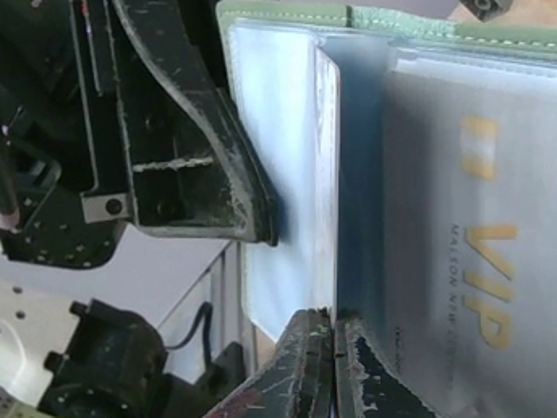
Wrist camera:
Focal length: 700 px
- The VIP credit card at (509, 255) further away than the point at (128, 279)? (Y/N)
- N
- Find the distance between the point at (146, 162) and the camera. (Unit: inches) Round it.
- roughly 10 in
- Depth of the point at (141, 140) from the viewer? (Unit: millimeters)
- roughly 249 mm
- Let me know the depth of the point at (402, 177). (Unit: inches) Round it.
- roughly 6 in
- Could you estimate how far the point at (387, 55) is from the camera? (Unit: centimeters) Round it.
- roughly 14 cm
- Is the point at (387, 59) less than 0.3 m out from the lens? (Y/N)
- Y
